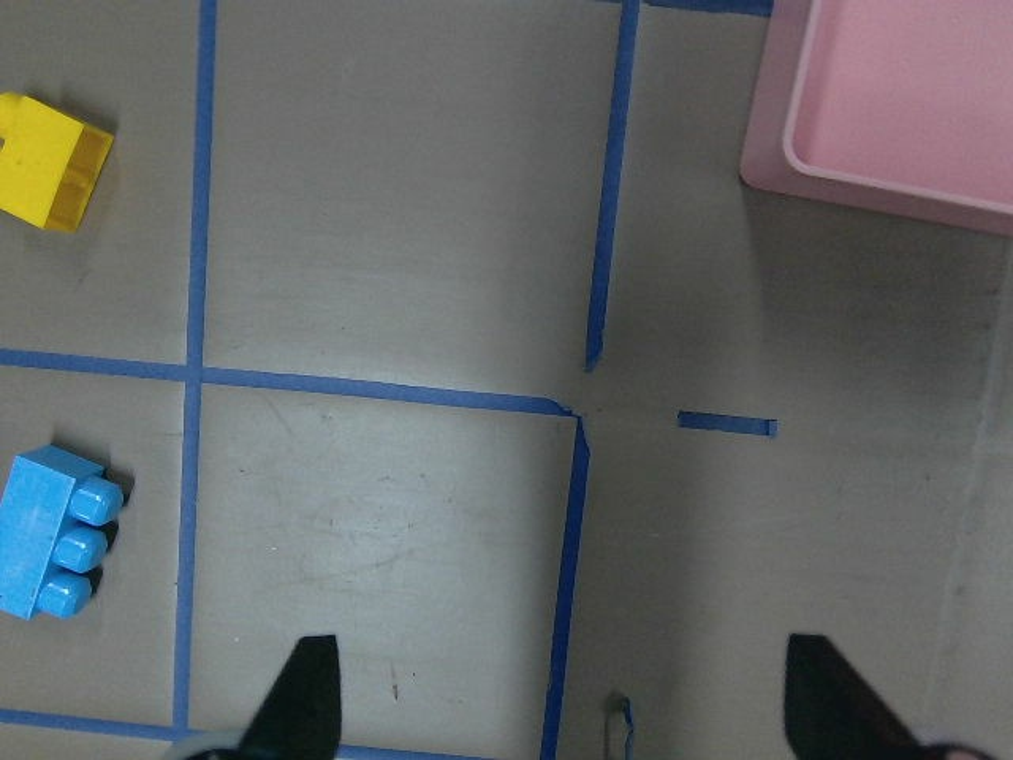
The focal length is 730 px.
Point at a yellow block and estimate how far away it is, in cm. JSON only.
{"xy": [49, 160], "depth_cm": 40.5}
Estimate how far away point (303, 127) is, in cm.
43.0
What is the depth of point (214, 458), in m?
0.456
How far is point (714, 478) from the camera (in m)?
0.453
